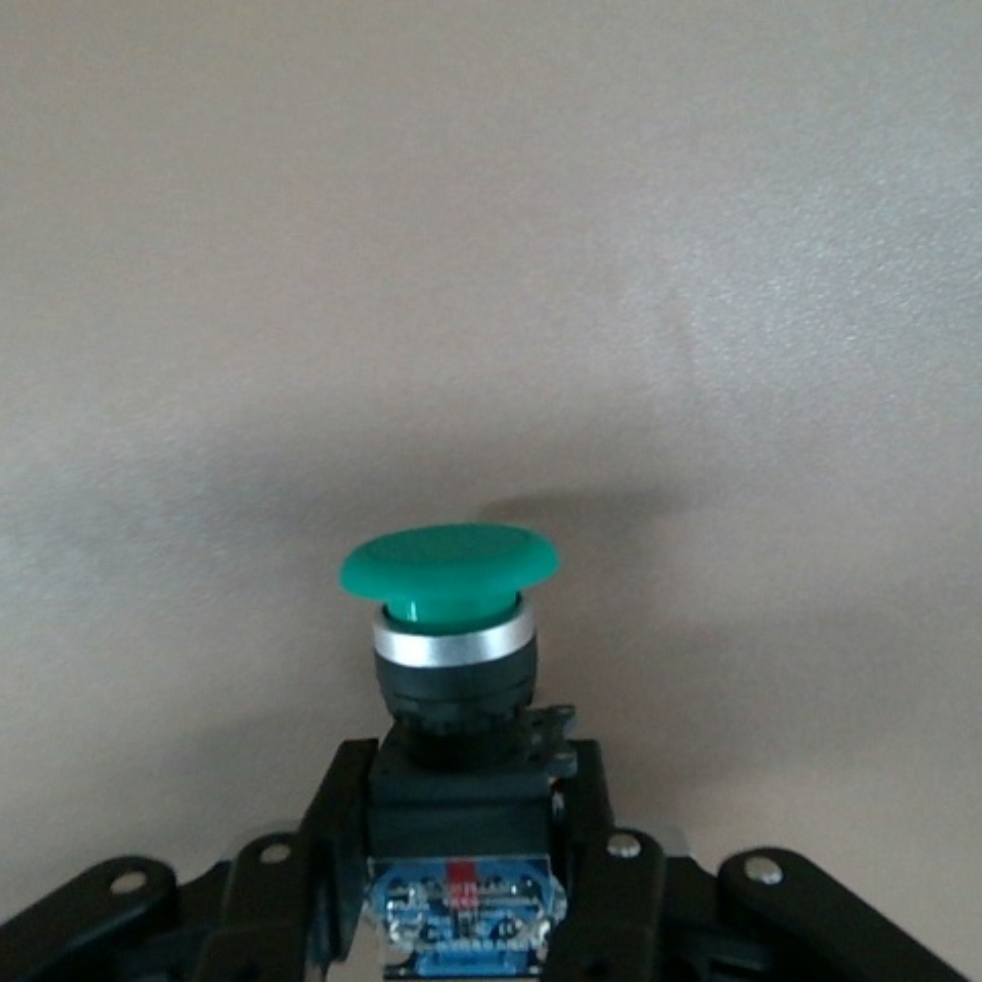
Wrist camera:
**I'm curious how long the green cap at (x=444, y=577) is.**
Approx. 37 mm.

